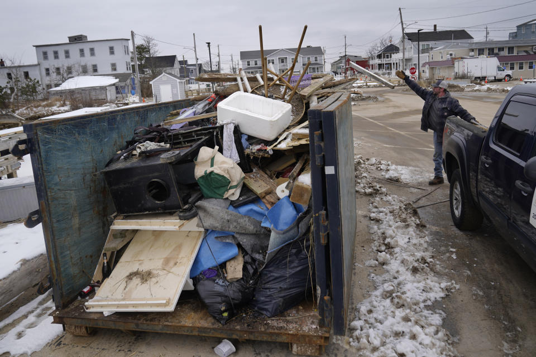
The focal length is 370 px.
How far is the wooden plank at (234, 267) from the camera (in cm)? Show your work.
Endpoints: (239, 249), (239, 279)
True size ≈ 27.1 cm
Size in the image = 279 - 249 = 30 px
Depth = focal length × true size / size in the image = 370 × 27.1 / 30 = 334.2 cm
